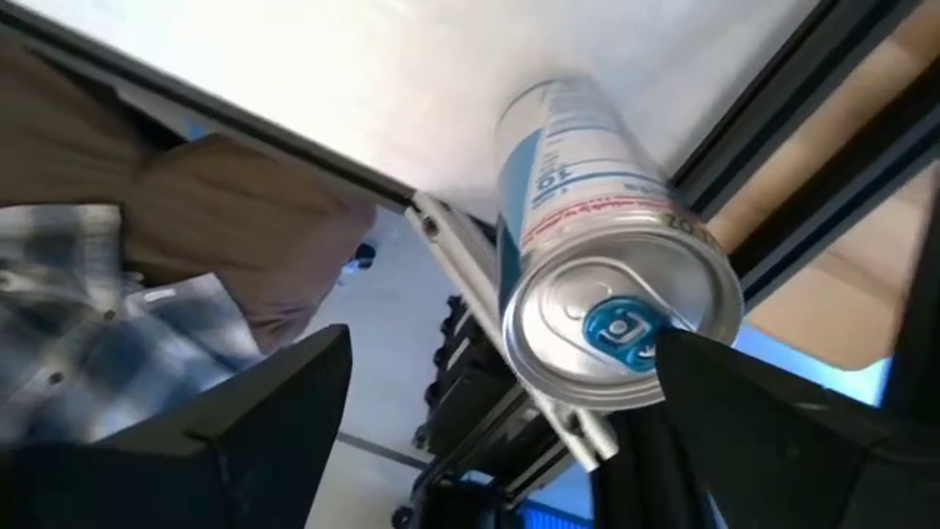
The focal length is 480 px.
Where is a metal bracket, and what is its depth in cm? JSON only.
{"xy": [461, 249], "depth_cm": 22.9}
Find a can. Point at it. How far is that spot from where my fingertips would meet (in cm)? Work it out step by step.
Where the fingertips would meet: pixel (515, 345), depth ~ 10.9 cm
Can: pixel (614, 269), depth ~ 11.1 cm
Ahead = object depth - fingertip depth = 11.1 - 10.9 = 0.2 cm
Right of the fingertips ~ 2.3 cm
Down from the fingertips ~ -1.7 cm
Straight-line distance = sqrt(ahead**2 + right**2 + down**2) = sqrt(0.2**2 + 2.3**2 + (-1.7)**2) = 2.9 cm
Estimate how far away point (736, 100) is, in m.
0.201
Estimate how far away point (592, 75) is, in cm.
20.3
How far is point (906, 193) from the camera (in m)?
0.205
